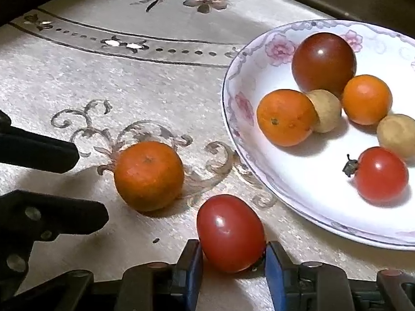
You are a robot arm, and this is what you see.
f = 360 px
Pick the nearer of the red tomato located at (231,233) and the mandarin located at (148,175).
the red tomato
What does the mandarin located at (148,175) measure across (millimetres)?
34 millimetres
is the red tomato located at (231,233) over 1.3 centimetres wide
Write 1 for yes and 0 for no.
1
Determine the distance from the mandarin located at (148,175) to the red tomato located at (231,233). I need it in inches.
2.1 inches
